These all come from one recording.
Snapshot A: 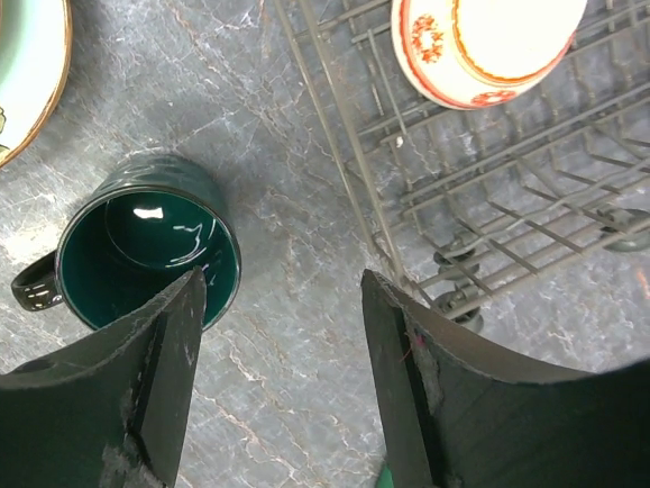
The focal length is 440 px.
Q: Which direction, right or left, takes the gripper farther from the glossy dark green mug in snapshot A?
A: right
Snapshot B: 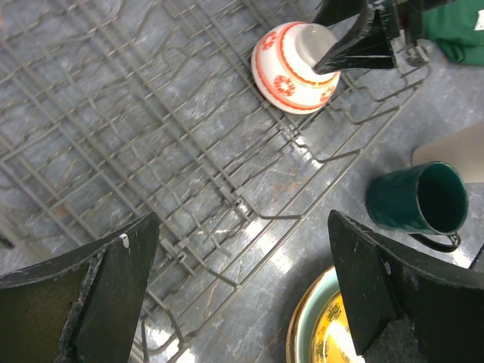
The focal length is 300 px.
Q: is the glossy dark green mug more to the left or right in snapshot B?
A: right
